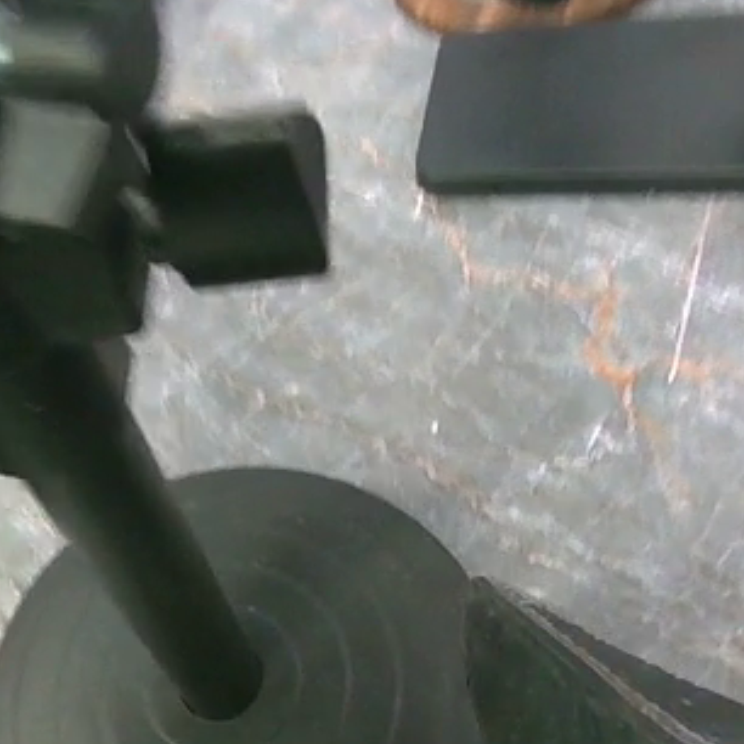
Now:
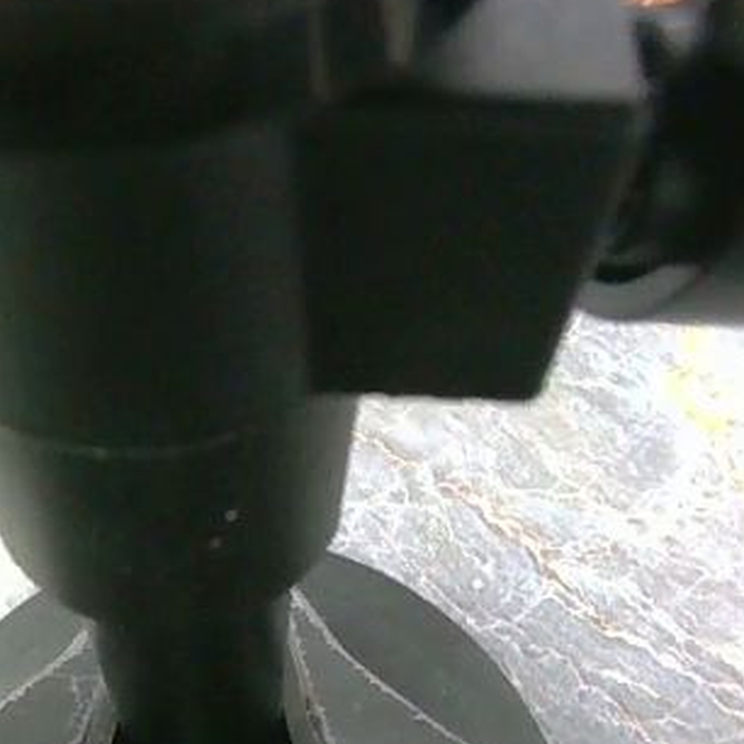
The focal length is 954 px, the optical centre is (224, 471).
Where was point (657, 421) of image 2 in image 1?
[574, 382]
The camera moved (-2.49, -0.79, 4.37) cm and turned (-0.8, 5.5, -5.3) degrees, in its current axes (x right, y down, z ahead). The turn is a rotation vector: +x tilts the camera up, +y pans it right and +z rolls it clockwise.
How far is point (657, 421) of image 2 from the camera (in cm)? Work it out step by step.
Same point in image 1: (574, 382)
Lens distortion: small
With the camera's turn undone = (574, 382) rotated by (0.8, -5.5, 5.3) degrees = (481, 399)
Parallax in x = 481 - 657 = -176 px
Pixels from centre = 481 - 224 = 257 px
Depth = (focal length · move right - pixels from centre · move ahead) / parallax = (954 · (-2.49) - 257 · 4.37) / (-176) = (-2375.46 - 1123.09) / (-176) = -3498.55 / (-176) = 19.9 cm
